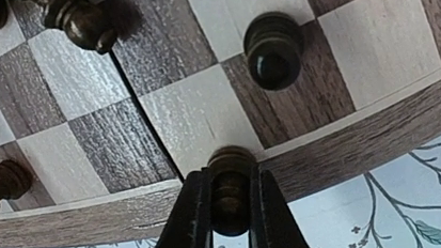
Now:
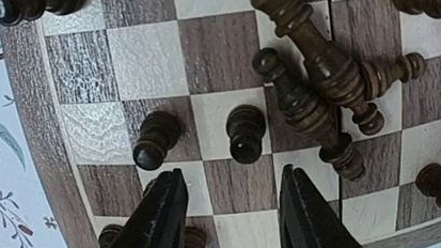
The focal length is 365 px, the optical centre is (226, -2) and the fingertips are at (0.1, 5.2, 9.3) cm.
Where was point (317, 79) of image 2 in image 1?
out of view
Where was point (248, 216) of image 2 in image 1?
[45, 136]
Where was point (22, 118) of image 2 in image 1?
out of view
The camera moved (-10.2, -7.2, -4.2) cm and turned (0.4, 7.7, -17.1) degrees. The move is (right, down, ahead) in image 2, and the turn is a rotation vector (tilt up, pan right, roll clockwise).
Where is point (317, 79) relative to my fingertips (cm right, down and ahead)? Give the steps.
Same point in image 1: out of view, so can't triangulate
Depth ≈ 12.4 cm
Right of the camera ≈ 3.2 cm
Down from the camera ≈ 2.9 cm
Offset = (right, down, depth) − fingertips = (3.2, 2.9, 12.4) − (0.1, 5.2, 9.3) = (3.1, -2.3, 3.1) cm
Between the fingers? no
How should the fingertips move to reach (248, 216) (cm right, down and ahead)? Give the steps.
Same point in image 1: (45, 136)
Lens distortion: too large to triangulate
Depth ≈ 14.6 cm
Right of the camera ≈ 1.0 cm
Down from the camera ≈ 9.9 cm
Offset = (right, down, depth) − fingertips = (1.0, 9.9, 14.6) − (0.1, 5.2, 9.3) = (0.9, 4.7, 5.3) cm
Between the fingers? no
